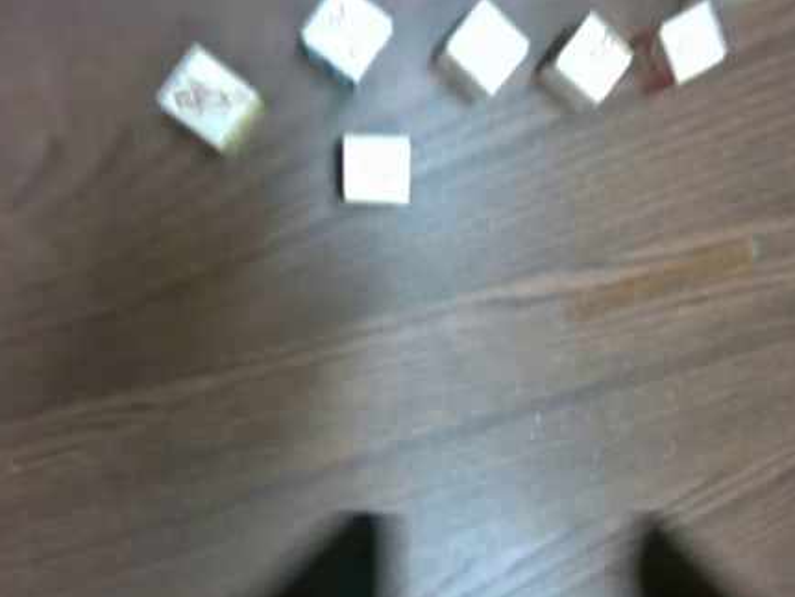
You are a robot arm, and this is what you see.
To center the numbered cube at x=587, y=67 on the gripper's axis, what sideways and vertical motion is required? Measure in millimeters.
48 millimeters to the right, 59 millimeters up
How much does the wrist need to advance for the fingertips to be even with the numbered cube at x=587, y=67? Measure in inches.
Approx. 9.8 inches
